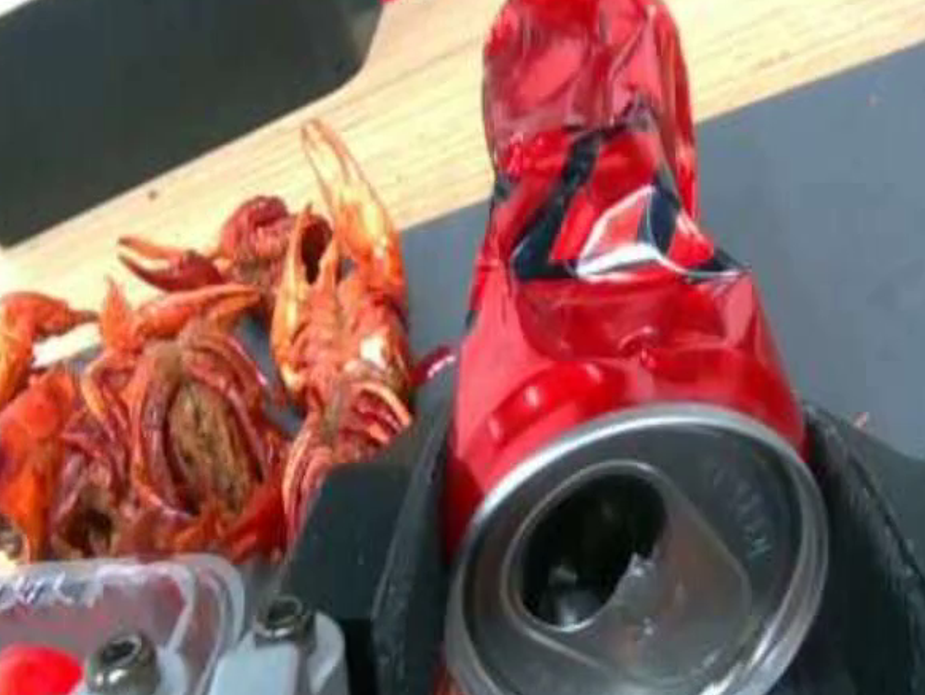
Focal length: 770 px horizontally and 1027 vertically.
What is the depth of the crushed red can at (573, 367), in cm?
11.7
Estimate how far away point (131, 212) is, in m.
0.396
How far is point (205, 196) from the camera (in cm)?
37.1
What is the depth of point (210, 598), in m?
0.143
